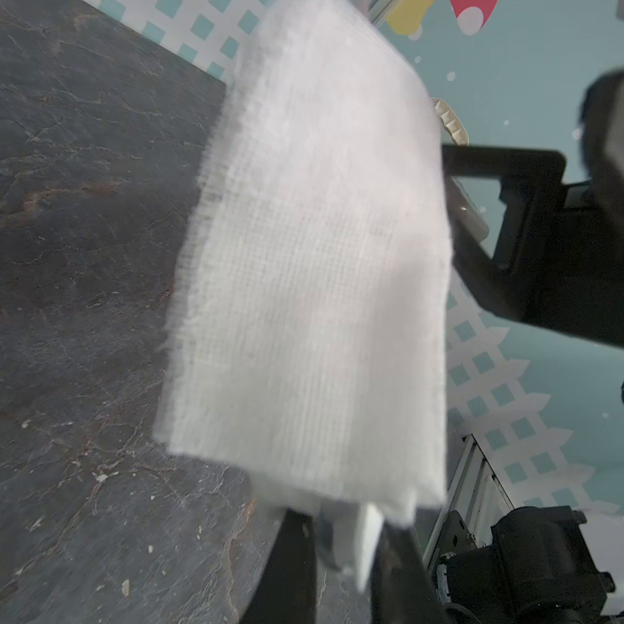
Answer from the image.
Shift the hand to face the white gauze cloth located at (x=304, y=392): how much over and up or down? Answer in a sentence.
Slide 0.007 m left and 0.040 m up.
i need the depth for the white gauze cloth
Tell me briefly.
Roughly 0.071 m from the viewpoint.
